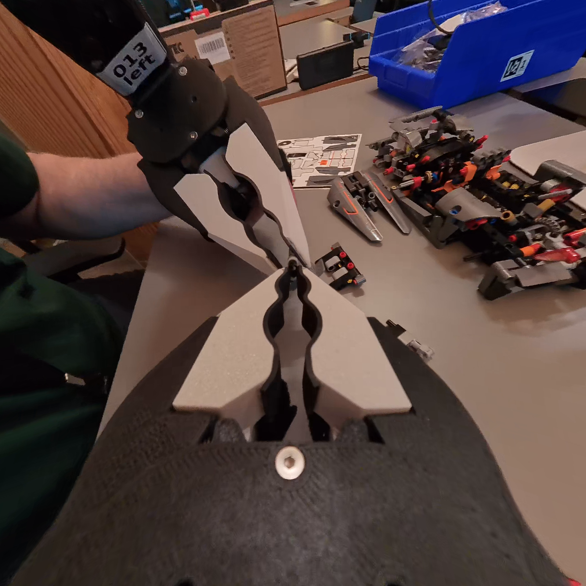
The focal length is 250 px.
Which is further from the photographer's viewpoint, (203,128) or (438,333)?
(438,333)

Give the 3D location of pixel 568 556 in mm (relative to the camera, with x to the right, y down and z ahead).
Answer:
(131, 126, 117)

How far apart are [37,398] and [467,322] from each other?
0.33 metres

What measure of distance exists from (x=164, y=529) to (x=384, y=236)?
271mm

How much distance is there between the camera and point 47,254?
0.46 meters

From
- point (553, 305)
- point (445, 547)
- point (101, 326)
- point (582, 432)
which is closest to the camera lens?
point (445, 547)

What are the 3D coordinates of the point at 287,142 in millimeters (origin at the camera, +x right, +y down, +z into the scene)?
(-11, -272, 443)

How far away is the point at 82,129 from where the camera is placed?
0.49 metres

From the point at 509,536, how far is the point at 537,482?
0.14 m

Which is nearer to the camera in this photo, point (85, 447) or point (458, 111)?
point (85, 447)

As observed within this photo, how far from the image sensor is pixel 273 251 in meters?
0.28

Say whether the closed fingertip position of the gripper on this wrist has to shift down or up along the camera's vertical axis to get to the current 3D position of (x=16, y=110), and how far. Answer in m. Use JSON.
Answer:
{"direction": "up", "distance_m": 0.322}

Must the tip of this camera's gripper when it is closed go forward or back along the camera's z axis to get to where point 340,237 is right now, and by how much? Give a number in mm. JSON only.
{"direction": "forward", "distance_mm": 122}

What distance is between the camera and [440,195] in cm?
25.0

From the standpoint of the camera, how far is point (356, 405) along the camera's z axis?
6.4cm

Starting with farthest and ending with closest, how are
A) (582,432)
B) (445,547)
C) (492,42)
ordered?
(492,42) > (582,432) > (445,547)

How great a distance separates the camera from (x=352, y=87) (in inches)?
21.70

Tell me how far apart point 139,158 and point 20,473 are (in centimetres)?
28.6

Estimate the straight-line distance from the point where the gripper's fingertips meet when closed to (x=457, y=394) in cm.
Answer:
13.9

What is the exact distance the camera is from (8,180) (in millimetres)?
267

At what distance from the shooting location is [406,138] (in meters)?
0.28

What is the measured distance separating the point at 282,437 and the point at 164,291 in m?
0.20

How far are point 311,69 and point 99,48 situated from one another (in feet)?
1.92

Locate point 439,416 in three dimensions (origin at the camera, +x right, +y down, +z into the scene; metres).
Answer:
(0.037, 0.031, 0.062)

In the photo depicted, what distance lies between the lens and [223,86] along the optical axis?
15.9 centimetres

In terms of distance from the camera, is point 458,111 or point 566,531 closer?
point 566,531

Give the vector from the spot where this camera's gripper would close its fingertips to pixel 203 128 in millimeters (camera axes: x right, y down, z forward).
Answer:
(-59, -93, 9)
